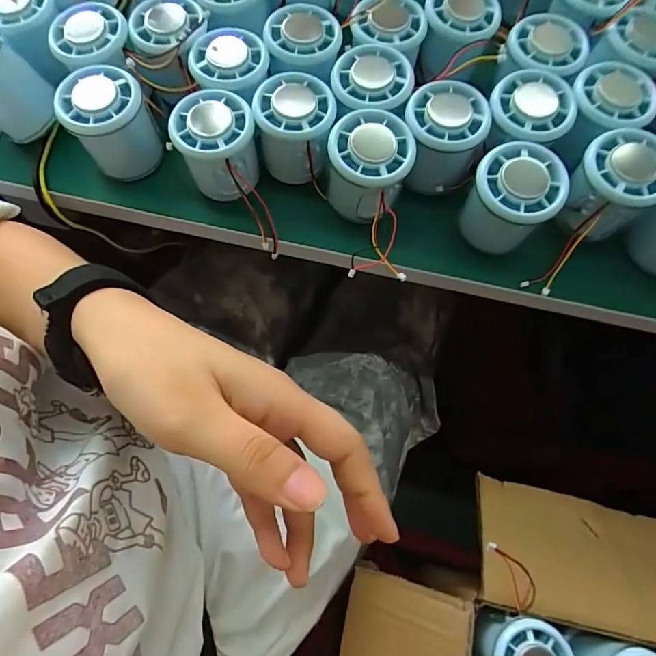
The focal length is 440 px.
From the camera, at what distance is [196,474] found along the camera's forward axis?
0.321 meters

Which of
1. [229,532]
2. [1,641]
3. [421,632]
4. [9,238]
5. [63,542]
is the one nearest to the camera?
[1,641]

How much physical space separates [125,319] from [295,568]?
139mm

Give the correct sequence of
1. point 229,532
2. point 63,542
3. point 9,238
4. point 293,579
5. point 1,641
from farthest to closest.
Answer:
point 229,532 > point 9,238 > point 293,579 > point 63,542 > point 1,641

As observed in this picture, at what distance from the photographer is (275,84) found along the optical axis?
0.301m

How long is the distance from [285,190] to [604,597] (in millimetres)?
400

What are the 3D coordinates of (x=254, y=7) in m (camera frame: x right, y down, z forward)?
(-0.055, -0.240, 0.327)

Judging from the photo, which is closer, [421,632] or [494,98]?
[494,98]

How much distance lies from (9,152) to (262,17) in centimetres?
22.4

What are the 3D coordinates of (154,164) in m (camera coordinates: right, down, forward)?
(-0.138, -0.130, 0.347)

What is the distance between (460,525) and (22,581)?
916mm

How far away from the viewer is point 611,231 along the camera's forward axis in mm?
320

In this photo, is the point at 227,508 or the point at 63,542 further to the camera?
the point at 227,508

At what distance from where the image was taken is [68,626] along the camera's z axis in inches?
6.60

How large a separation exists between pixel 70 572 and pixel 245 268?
0.382 metres

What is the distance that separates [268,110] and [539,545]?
0.396 metres

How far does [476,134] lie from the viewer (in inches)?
11.33

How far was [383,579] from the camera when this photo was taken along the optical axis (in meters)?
0.371

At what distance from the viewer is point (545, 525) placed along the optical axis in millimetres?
372

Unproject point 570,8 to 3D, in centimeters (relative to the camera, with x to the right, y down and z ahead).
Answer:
(19.0, -25.0, 34.2)

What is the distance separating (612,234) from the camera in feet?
1.056

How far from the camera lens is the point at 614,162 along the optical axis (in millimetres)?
284

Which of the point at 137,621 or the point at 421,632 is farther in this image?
the point at 421,632
